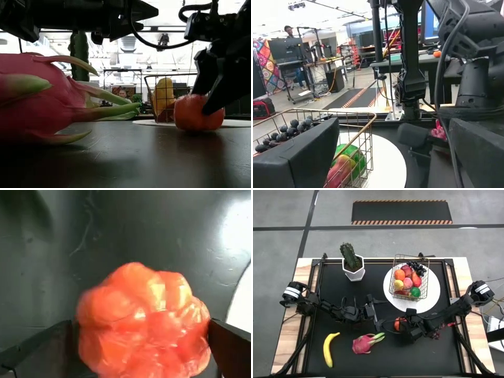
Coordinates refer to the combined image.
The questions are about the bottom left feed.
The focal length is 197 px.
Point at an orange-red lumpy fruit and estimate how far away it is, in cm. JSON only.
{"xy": [142, 331], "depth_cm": 10.1}
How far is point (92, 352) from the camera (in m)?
0.101
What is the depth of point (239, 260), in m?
0.197
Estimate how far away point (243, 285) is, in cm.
19.1
